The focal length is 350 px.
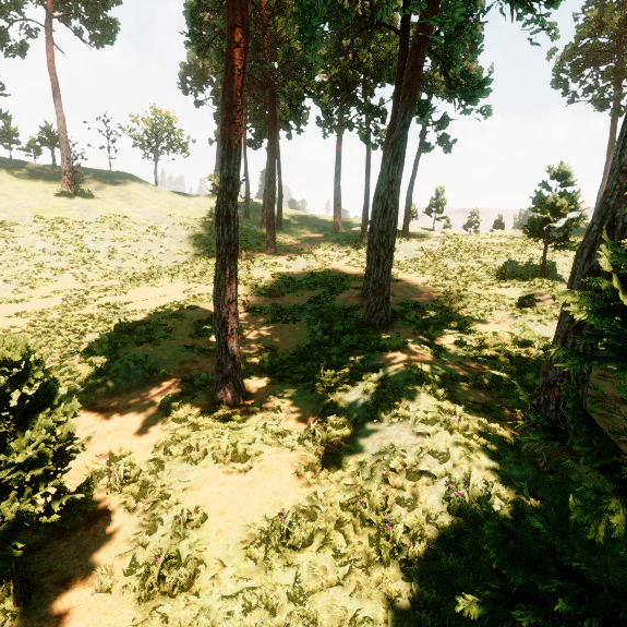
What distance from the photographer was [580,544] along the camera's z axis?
458 cm

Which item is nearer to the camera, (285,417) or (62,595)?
(62,595)

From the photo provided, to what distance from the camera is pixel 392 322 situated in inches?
524

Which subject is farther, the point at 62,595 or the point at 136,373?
the point at 136,373

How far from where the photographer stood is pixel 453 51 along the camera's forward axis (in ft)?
48.9

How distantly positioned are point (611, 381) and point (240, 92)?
41.1 feet

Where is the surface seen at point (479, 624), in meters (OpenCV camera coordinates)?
(1.92, 3.58, 3.97)

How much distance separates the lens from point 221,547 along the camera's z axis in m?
5.09

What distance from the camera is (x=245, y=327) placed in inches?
584

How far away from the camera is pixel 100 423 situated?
27.7ft

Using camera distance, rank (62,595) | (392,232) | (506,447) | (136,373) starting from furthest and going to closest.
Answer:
(392,232), (136,373), (506,447), (62,595)

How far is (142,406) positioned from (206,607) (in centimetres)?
579

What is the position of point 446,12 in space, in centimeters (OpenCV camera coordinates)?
(268, -604, 691)

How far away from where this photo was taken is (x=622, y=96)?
100 ft

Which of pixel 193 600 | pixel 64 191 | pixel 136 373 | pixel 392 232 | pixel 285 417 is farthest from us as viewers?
pixel 64 191

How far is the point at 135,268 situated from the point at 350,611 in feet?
96.9

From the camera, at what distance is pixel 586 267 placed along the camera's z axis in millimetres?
6387

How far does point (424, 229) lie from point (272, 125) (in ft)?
103

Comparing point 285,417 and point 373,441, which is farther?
point 285,417

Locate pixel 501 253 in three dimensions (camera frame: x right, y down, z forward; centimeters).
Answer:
(1374, -439, 2510)

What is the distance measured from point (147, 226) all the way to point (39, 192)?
494 inches

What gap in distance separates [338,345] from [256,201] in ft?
166

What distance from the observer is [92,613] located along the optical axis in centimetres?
447
